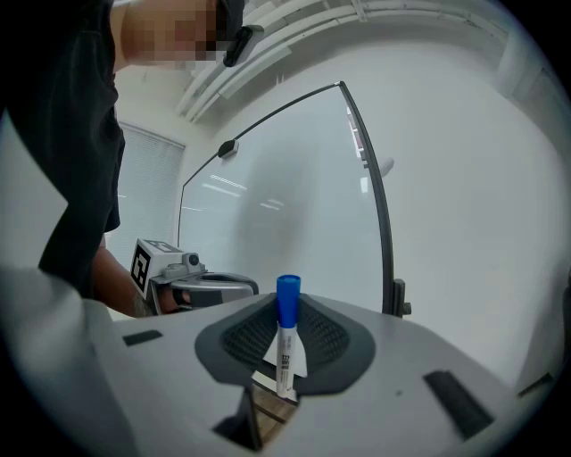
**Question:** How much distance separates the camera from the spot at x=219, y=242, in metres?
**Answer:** 0.52 metres

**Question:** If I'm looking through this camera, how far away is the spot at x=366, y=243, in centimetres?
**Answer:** 25 centimetres

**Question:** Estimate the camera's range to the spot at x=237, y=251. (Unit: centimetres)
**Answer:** 45 centimetres

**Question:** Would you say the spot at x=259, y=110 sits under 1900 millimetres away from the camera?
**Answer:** yes

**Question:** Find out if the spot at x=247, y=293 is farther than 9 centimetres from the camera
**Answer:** yes

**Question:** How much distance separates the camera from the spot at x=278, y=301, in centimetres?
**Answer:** 10 centimetres

